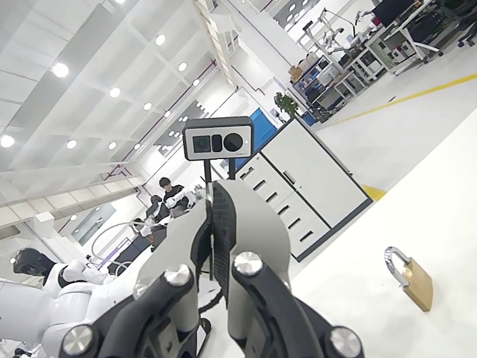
Let me know the length of the silver-shackled brass padlock.
Options: 11.0 cm | 6.4 cm
=> 6.4 cm
What distance is the silver-shackled brass padlock from the camera at?
Options: 26.6 cm | 47.5 cm | 14.9 cm | 84.8 cm
=> 26.6 cm
